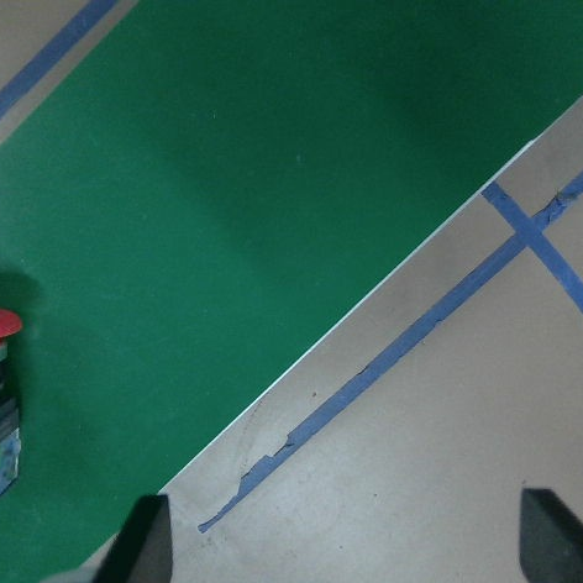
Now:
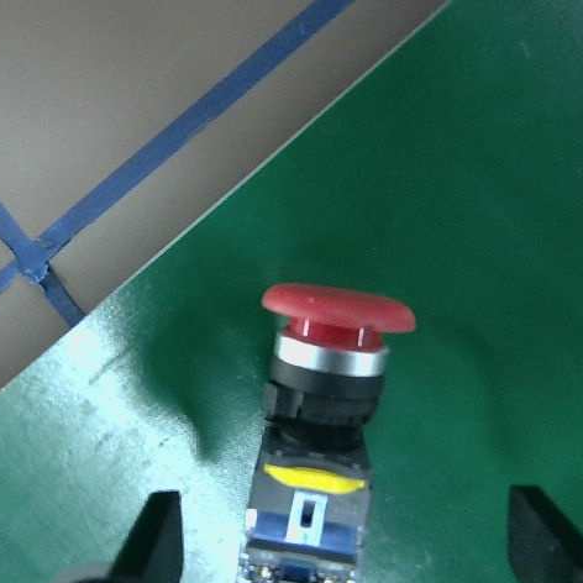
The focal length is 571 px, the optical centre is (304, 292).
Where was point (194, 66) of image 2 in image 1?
[4, 54]
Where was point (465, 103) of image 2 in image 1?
[151, 81]
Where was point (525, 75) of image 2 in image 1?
[191, 60]
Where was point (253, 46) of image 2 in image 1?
[49, 36]
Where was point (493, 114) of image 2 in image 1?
[171, 88]
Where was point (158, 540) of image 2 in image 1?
on the gripper
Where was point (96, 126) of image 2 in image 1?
out of view
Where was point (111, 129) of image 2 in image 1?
out of view
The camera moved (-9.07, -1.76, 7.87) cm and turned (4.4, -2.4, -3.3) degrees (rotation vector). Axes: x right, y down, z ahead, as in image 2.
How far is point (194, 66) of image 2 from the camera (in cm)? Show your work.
In image 1: (4, 54)
Lens distortion: small
With the camera's turn undone = (4, 54) rotated by (-4.4, 2.4, 3.3) degrees = (54, 93)
Disparity in x = 54 - 194 = -140 px
Pixels from centre = 54 - 304 = -250 px
Depth = (focal length × move right - pixels from centre × move ahead) / disparity = (571 × (-9.07) - (-250) × 7.87) / (-140) = (-5178.97 - (-1967.5)) / (-140) = -3211.47 / (-140) = 22.9 cm
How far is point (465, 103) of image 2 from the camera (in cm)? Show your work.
In image 1: (151, 81)
Lens distortion: small
With the camera's turn undone = (151, 81) rotated by (-4.4, 2.4, 3.3) degrees = (191, 124)
Disparity in x = 191 - 465 = -274 px
Pixels from centre = 191 - 304 = -113 px
Depth = (focal length × move right - pixels from centre × move ahead) / disparity = (571 × (-9.07) - (-113) × 7.87) / (-274) = (-5178.97 - (-889.31)) / (-274) = -4289.66 / (-274) = 15.7 cm
